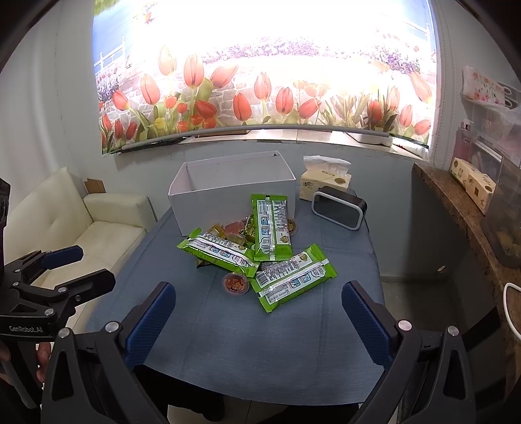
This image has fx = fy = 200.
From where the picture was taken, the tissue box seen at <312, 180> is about 521 mm away.
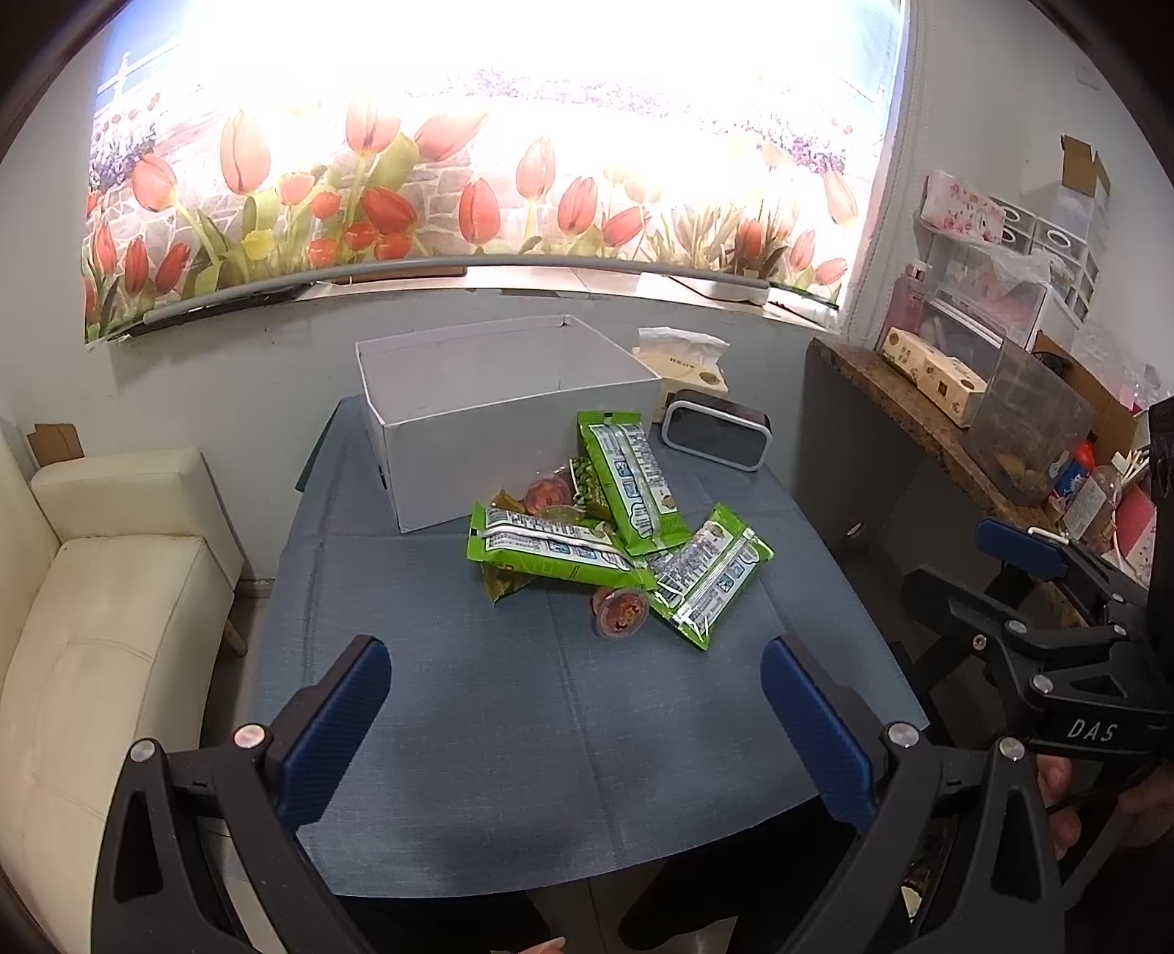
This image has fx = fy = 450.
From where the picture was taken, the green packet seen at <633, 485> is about 420 mm away.
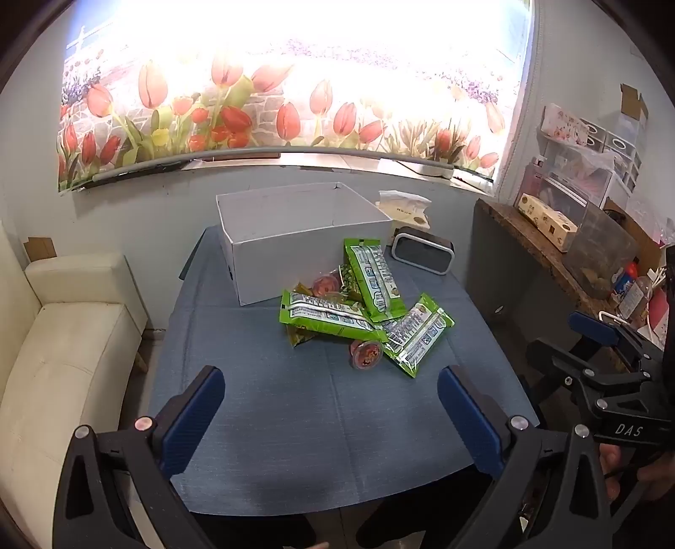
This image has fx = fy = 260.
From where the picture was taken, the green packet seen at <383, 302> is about 407 mm away.
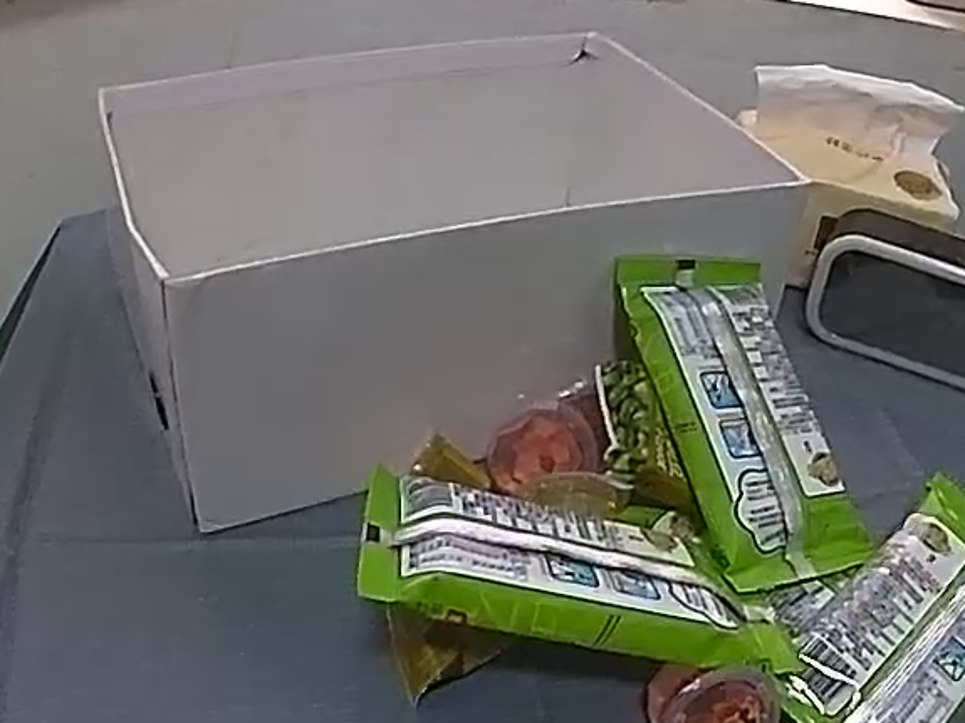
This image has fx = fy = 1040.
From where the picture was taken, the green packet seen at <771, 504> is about 403 mm away.
